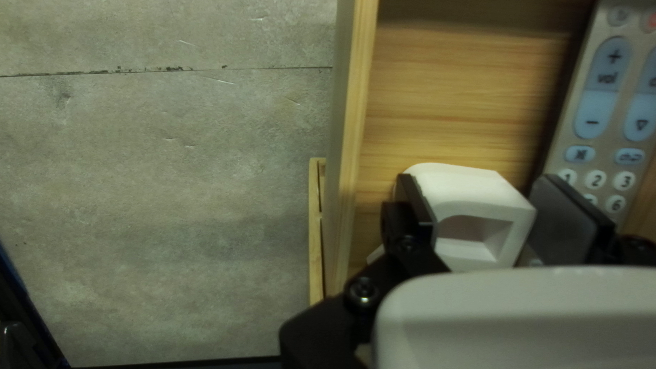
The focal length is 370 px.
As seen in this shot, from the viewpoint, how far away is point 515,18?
6.24 inches

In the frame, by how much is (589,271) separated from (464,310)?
3.2 centimetres

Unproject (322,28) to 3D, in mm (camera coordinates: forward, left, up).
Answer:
(236, 4, 101)

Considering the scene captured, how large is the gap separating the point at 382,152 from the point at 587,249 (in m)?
0.095

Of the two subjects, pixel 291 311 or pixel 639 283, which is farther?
pixel 291 311

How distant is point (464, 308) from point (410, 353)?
1.5 cm

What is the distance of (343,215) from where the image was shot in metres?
0.136

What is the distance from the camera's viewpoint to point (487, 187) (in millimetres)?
171

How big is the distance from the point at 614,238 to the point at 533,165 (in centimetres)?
8.0

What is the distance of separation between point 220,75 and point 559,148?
20.4cm

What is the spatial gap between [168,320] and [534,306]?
1.217 feet

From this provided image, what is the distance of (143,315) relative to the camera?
1.175 feet

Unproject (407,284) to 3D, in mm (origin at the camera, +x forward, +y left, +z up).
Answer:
(80, -17, -22)

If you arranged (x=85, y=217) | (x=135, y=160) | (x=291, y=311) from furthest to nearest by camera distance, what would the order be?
1. (x=291, y=311)
2. (x=85, y=217)
3. (x=135, y=160)

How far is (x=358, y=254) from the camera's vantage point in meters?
0.211

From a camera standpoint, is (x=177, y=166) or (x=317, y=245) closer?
(x=317, y=245)

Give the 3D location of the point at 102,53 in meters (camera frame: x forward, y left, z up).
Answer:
(0.238, 0.147, 0.085)

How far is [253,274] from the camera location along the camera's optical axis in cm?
33.9

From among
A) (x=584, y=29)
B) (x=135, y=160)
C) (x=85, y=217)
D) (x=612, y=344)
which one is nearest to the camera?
(x=612, y=344)

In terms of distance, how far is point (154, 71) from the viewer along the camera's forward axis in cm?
24.5

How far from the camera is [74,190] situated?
0.286 m

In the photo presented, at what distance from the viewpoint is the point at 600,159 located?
0.546ft

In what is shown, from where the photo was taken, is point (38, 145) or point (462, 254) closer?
point (462, 254)
